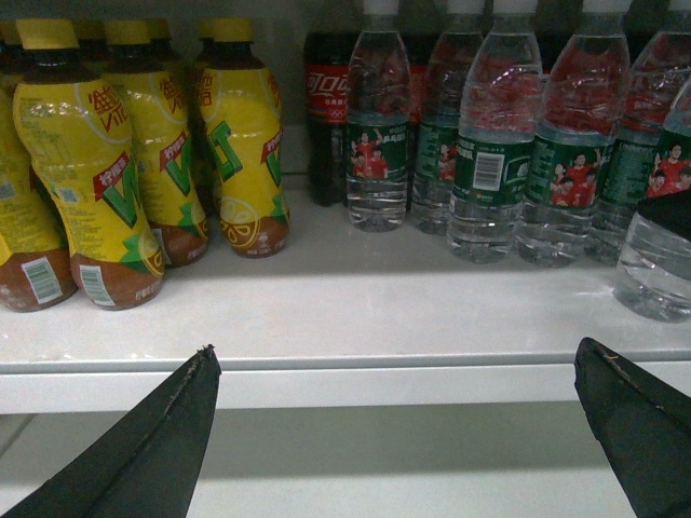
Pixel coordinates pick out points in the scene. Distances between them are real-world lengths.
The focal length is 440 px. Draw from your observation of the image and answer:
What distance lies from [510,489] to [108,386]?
41.8 centimetres

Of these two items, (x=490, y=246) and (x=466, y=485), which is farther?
(x=466, y=485)

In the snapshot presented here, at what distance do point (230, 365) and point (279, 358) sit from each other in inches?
1.37

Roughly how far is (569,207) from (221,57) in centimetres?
31.7

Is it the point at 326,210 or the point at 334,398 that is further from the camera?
the point at 326,210

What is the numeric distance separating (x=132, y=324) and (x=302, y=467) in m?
0.273

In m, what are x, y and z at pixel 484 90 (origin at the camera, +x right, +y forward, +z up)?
(0.103, 0.345, 0.147)

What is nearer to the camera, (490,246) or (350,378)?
(350,378)

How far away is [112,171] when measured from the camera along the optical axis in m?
0.298

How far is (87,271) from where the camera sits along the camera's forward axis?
1.062ft

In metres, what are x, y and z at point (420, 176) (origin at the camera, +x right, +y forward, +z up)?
(0.068, 0.449, 0.100)

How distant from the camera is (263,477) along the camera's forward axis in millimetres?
491

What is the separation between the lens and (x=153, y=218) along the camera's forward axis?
376 millimetres

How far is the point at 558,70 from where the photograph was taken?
0.337 m

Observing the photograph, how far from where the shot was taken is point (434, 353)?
312 mm

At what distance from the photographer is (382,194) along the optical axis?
451mm

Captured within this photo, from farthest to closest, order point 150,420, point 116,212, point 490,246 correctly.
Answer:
point 490,246
point 116,212
point 150,420

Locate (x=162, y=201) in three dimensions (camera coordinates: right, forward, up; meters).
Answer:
(-0.165, 0.371, 0.062)

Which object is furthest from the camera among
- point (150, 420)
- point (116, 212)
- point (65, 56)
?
point (116, 212)

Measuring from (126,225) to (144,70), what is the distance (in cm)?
12.2

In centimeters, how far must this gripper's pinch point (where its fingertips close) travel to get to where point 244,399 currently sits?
23.3

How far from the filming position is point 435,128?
16.30 inches

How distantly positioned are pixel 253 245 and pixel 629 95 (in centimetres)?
34.5

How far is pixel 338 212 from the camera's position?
0.522 m

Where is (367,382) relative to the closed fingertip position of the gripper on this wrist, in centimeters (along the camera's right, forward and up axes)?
(0.0, 20.5, -5.5)

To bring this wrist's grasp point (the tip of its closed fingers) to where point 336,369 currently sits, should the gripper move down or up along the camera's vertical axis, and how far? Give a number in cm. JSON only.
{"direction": "down", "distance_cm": 4.5}

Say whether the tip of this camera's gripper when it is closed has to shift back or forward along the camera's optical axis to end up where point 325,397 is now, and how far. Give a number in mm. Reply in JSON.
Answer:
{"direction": "forward", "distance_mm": 207}
